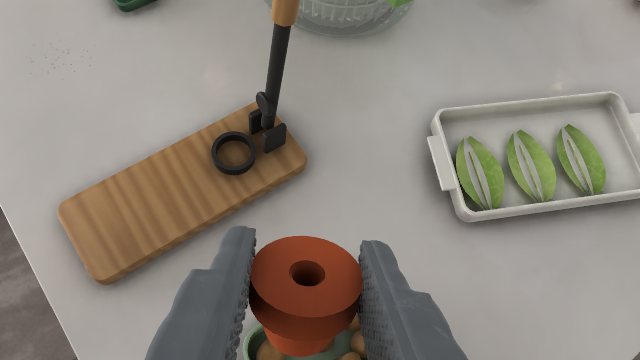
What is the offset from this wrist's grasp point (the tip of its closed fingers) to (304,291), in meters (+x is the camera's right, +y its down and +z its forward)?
(0.000, 0.006, -0.025)

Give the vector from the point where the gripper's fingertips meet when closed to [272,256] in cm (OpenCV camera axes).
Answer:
(-1.2, -0.4, -1.3)

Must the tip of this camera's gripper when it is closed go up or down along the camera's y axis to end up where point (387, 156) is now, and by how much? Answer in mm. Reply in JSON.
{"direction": "up", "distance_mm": 62}

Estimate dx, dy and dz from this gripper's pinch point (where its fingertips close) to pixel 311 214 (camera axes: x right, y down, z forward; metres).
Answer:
(-0.005, 0.010, 0.439)

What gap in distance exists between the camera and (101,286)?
0.586 metres

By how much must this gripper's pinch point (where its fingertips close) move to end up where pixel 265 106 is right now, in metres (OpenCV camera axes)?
(-0.053, -0.111, 0.370)

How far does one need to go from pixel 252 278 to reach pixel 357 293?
0.119 feet

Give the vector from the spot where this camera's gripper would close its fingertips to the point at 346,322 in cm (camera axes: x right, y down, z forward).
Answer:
(1.5, 1.7, -2.3)

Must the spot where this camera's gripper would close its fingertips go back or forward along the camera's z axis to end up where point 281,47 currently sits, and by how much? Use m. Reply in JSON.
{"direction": "forward", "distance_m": 0.294}

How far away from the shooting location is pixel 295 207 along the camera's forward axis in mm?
647

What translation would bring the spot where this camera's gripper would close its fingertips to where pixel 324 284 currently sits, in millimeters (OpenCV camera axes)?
(7, 4, -21)

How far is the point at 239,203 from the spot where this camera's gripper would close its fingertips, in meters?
0.427

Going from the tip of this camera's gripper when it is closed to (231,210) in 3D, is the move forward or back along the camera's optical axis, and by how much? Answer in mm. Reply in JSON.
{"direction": "forward", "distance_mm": 418}

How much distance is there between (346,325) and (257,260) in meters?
0.039

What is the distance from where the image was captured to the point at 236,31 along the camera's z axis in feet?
2.453

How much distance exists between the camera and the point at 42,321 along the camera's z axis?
141.0 centimetres

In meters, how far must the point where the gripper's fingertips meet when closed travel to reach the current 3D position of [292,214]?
0.438

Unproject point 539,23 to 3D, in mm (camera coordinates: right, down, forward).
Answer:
(332, -237, 810)

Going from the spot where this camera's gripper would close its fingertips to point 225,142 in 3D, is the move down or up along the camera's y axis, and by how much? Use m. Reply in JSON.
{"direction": "up", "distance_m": 0.077}

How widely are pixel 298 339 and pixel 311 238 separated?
40 mm
